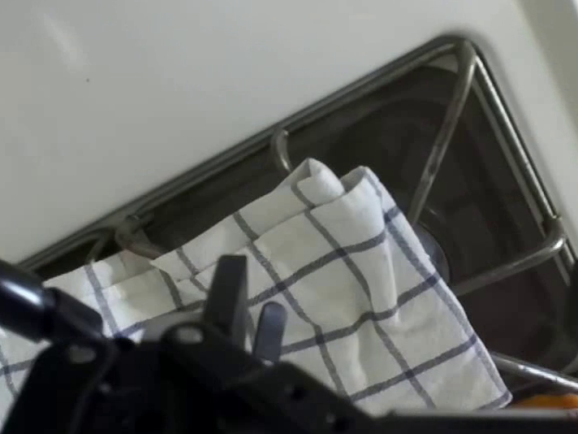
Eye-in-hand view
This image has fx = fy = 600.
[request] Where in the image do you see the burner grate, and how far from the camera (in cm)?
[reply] x=442, y=135, 27 cm
